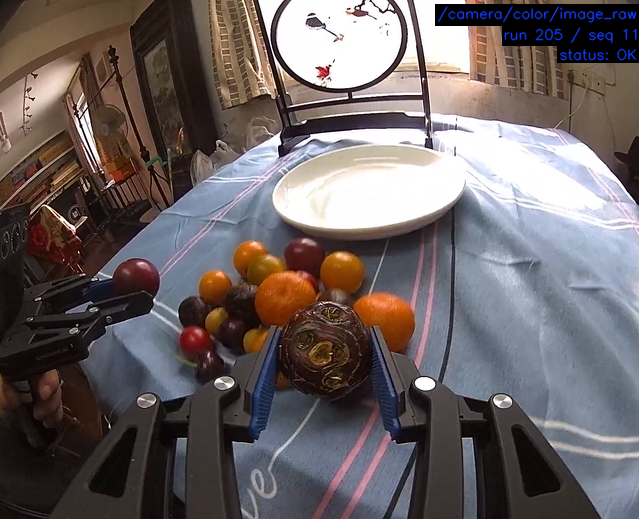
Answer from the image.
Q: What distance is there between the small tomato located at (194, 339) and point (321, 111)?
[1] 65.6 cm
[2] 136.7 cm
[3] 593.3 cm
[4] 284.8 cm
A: [2]
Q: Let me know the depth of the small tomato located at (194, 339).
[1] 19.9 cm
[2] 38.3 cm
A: [1]
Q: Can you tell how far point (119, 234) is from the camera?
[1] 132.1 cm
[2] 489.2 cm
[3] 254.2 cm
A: [3]
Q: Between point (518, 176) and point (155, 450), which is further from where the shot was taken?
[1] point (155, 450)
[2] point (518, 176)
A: [2]
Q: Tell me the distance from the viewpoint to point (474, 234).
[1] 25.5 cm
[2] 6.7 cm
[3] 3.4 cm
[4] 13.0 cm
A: [1]
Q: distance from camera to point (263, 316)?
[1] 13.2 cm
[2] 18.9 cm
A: [2]
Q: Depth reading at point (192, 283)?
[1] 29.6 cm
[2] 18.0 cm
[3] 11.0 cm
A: [1]
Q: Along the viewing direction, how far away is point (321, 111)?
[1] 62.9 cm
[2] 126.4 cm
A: [2]
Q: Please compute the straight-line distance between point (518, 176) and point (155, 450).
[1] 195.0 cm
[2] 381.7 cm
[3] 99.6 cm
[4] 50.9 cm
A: [4]
